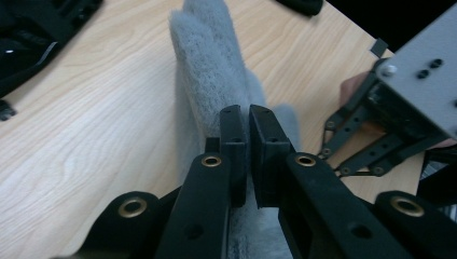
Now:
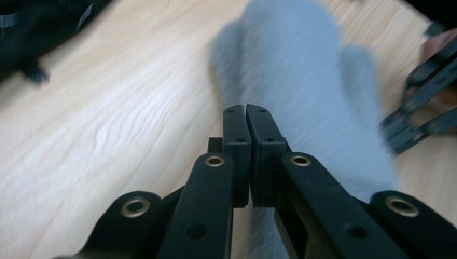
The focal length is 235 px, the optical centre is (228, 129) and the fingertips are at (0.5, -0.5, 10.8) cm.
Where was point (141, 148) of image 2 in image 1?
[108, 174]
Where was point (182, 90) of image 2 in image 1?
[144, 119]
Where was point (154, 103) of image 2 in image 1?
[118, 132]
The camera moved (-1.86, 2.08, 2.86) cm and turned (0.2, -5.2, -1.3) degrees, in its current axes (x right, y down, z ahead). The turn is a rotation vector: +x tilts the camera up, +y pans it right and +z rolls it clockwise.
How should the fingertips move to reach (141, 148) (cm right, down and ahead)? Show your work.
In image 1: (108, 174)
Lens distortion: small
Corrected for the turn = (108, 174) rotated by (-0.2, 5.2, 1.3) degrees = (133, 171)
Disparity in y = 171 - 148 = 23 px
Pixels from centre = 171 - 129 = 42 px
Depth = (focal length * move down - pixels from centre * move ahead) / disparity = (235 * 2.08 - 42 * 2.86) / 23 = (488.8 - 120.12) / 23 = 368.68 / 23 = 16.0 cm
Right of the camera = (x - centre x) * depth / focal length = (141 - 228) * 16.0 / 235 = -5.9 cm
Down from the camera = (y - centre y) * depth / focal length = (148 - 129) * 16.0 / 235 = 1.3 cm
Offset = (right, down, depth) - fingertips = (-5.9, 1.3, 16.0) - (0.5, -0.5, 10.8) = (-6.4, 1.8, 5.2) cm
Between the fingers? no
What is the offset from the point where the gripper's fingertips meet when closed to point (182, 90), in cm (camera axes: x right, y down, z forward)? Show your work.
In image 1: (144, 119)
Lens distortion: small
Corrected for the turn = (144, 119) rotated by (-0.2, 5.2, 1.3) degrees = (168, 118)
Disparity in y = 118 - 90 = 28 px
Pixels from centre = 118 - 129 = -11 px
Depth = (focal length * move down - pixels from centre * move ahead) / disparity = (235 * 2.08 - (-11) * 2.86) / 28 = (488.8 - (-31.46)) / 28 = 520.26 / 28 = 18.6 cm
Right of the camera = (x - centre x) * depth / focal length = (182 - 228) * 18.6 / 235 = -3.6 cm
Down from the camera = (y - centre y) * depth / focal length = (90 - 129) * 18.6 / 235 = -3.1 cm
Offset = (right, down, depth) - fingertips = (-3.6, -3.1, 18.6) - (0.5, -0.5, 10.8) = (-4.1, -2.6, 7.8) cm
Between the fingers? no
